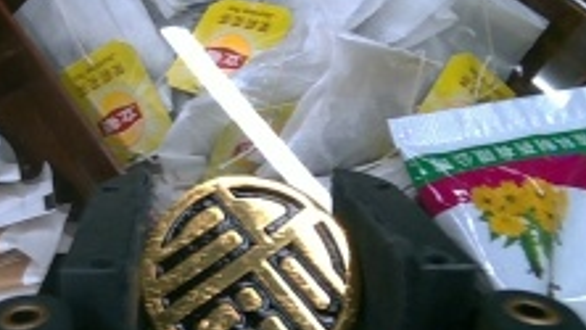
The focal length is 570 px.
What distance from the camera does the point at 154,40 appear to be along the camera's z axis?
0.515 ft

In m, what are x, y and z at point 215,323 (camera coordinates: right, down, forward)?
(-0.011, 0.022, 0.078)

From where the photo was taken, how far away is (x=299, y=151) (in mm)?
143

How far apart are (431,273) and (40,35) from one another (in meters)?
0.136

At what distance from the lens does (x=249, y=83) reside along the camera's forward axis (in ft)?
0.452

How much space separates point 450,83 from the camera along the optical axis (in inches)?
6.91

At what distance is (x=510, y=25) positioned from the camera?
17.5 centimetres

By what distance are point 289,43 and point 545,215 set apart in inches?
2.68

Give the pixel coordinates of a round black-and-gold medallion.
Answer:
[246,281]

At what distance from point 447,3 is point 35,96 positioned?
0.125m

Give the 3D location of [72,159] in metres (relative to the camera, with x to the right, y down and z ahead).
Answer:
(-0.067, -0.002, 0.166)

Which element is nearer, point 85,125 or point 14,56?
point 85,125

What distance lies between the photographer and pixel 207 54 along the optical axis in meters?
0.157

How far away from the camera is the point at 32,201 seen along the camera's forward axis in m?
0.132

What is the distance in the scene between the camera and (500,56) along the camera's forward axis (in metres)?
0.179

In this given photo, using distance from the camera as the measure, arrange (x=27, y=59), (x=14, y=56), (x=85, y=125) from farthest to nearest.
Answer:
1. (x=14, y=56)
2. (x=27, y=59)
3. (x=85, y=125)

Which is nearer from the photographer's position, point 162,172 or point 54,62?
point 162,172

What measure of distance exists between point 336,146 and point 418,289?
0.250 feet
